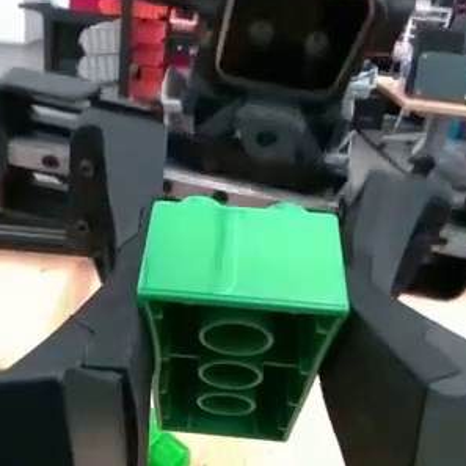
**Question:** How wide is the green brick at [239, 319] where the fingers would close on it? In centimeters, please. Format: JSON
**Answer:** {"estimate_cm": 3.1}

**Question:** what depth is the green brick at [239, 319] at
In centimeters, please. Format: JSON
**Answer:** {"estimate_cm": 7.8}

